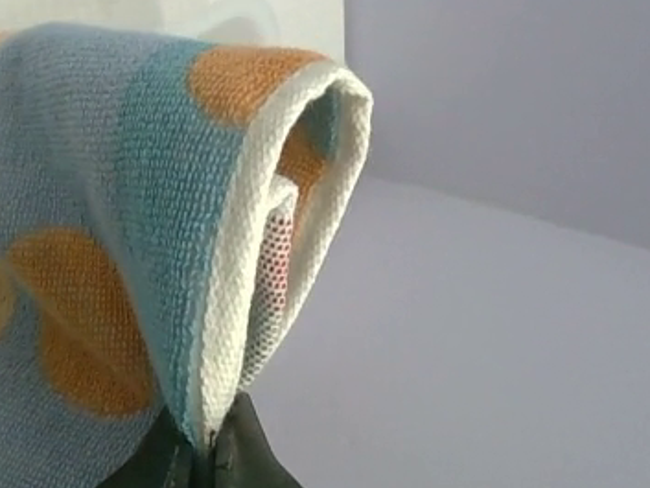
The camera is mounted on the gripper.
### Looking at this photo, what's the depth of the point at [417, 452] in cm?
46.4 centimetres

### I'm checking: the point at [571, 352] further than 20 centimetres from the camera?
yep

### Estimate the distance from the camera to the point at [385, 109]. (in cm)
75.5 centimetres

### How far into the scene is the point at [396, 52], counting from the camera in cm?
71.3 centimetres

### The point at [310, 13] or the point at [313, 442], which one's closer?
the point at [313, 442]

